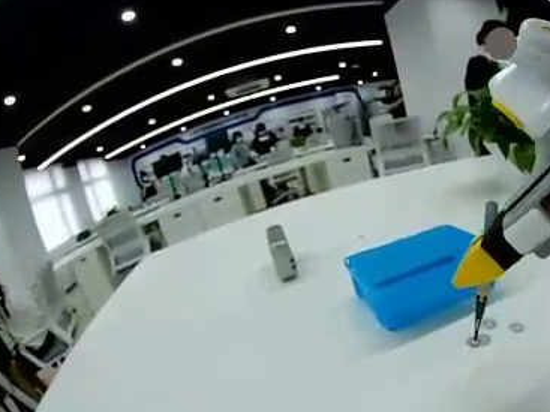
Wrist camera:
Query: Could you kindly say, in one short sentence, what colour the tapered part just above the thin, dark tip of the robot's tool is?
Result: The tapered part just above the thin, dark tip is yellow.
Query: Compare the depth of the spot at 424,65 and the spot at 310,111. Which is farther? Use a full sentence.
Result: Of the spot at 424,65 and the spot at 310,111, the more remote from the camera is the spot at 310,111.
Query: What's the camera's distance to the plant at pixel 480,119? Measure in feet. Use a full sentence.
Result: The plant at pixel 480,119 sits 2.1 feet from the camera.
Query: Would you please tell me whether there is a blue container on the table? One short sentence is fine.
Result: Yes, there is a blue container on the table.
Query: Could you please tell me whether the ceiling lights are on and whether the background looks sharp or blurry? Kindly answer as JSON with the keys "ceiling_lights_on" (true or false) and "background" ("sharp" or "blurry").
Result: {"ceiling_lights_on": true, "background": "blurry"}
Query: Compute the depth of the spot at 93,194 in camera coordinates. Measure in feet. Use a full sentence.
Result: The depth at the spot at 93,194 is 18.5 feet.
